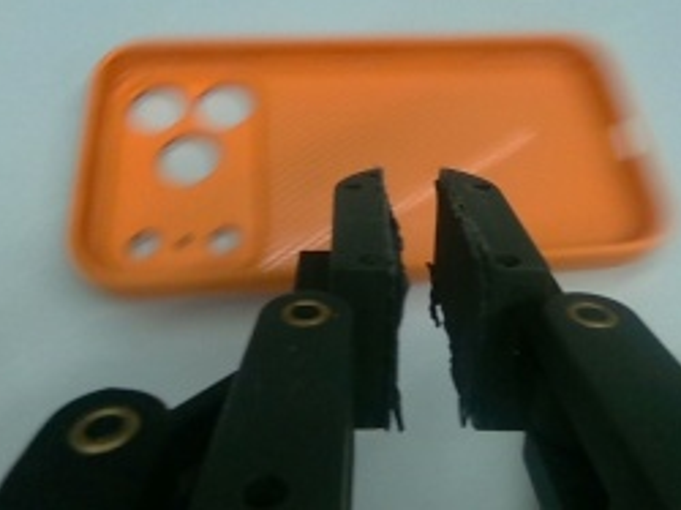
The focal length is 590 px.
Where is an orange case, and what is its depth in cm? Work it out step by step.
Position in the image: (488, 107)
Opposite edges: (79, 168), (645, 160)
Size in the image = √((645 - 79)² + (168 - 160)²) = 566 px
Actual size ≈ 15.3 cm
Distance from the camera = focal length · actual size / size in the image = 590 · 15.3 / 566 = 15.9 cm
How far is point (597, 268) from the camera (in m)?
0.149
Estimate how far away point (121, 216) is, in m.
0.151
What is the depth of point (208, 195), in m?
0.155
